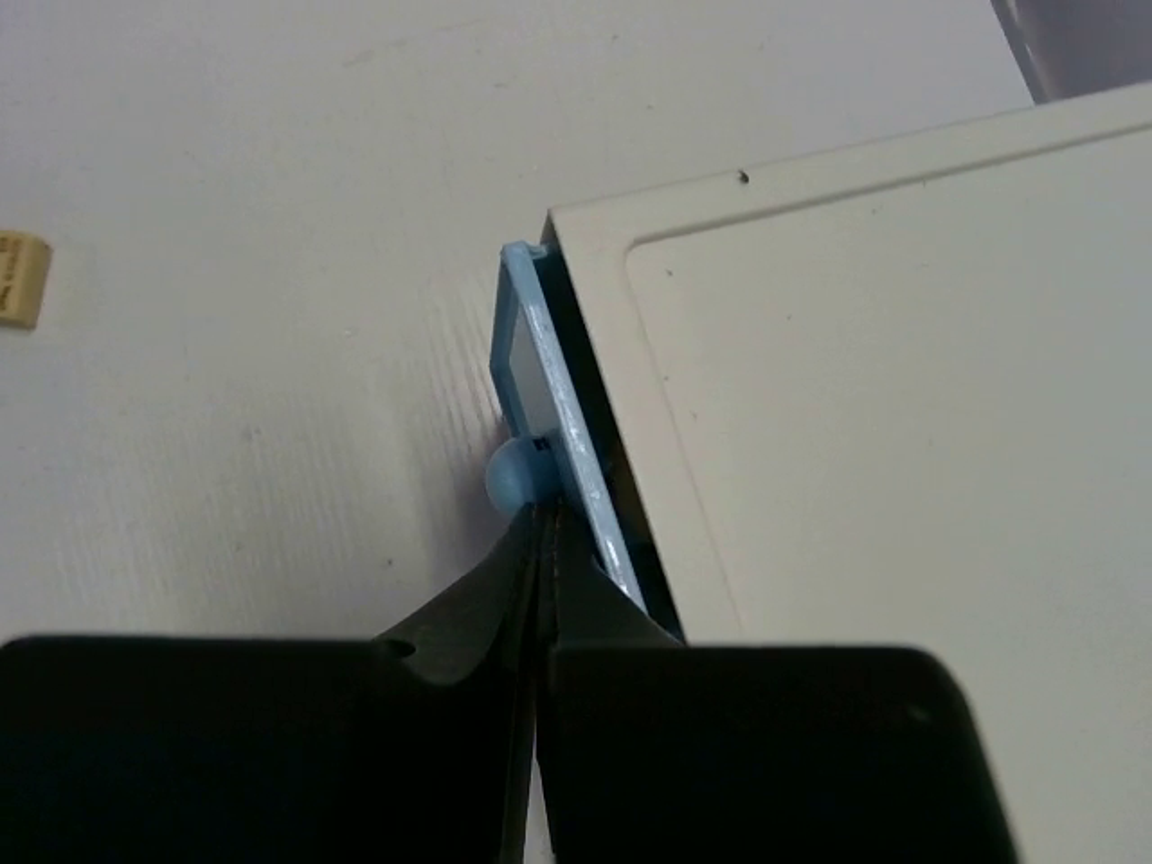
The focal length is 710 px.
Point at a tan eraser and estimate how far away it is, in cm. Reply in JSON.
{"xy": [26, 256], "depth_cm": 24.8}
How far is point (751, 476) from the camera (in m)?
0.120
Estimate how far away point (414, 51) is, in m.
0.298
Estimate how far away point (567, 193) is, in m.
0.296
